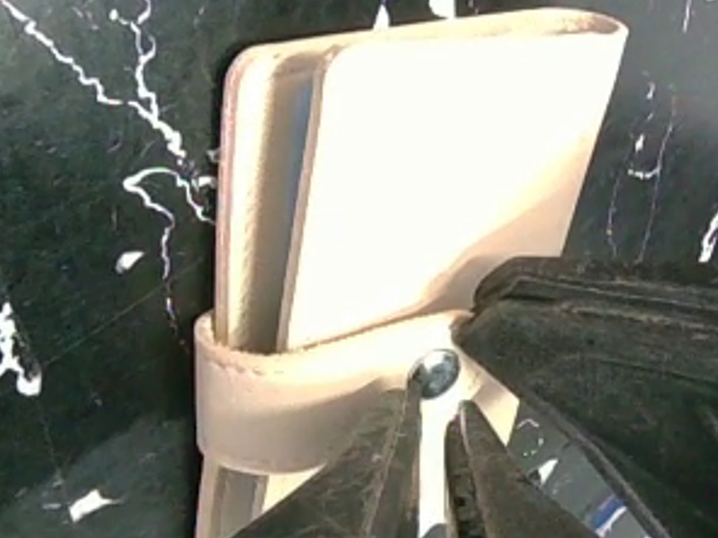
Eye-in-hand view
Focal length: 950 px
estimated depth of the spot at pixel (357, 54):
4.9 inches.
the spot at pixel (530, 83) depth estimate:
5.9 inches.
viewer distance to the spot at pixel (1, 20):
4.1 inches.
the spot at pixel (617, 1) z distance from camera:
7.3 inches.
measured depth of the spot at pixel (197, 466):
6.5 inches.
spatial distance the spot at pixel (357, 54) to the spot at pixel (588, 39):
1.9 inches.
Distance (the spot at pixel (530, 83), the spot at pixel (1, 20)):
3.1 inches.
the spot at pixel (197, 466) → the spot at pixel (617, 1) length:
4.7 inches.
